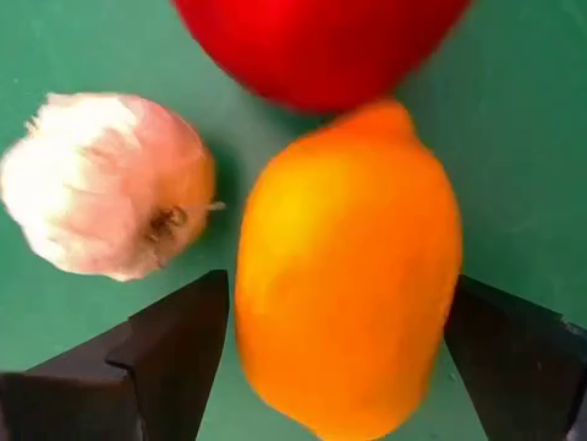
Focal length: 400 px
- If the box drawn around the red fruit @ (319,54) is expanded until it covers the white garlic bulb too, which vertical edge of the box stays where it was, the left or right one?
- right
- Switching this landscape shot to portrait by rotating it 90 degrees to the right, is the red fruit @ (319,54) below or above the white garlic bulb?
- below
